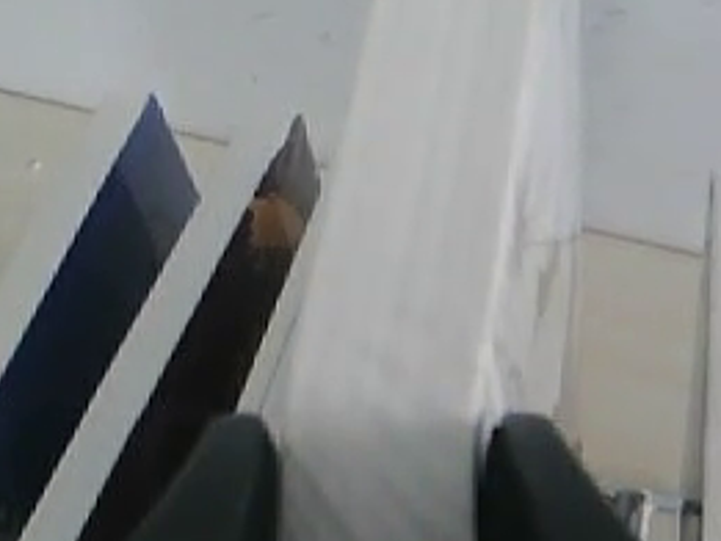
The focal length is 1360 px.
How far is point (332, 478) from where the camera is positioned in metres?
0.103

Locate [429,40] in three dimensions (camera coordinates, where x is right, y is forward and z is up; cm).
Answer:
(0.6, 12.5, 2.1)

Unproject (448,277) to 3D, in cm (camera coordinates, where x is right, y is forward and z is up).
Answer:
(0.7, 11.1, -0.1)

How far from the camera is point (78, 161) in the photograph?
0.312 meters

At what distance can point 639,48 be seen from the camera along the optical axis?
0.449 m

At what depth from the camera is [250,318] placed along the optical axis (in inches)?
11.79

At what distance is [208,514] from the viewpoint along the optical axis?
0.092 metres

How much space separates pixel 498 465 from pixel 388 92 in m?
0.037

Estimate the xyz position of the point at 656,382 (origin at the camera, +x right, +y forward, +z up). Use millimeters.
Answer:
(107, 497, -40)

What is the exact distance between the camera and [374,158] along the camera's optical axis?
0.118 m

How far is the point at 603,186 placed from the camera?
20.29 inches

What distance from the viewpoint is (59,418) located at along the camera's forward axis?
30.0cm

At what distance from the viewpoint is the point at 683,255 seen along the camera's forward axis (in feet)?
1.732
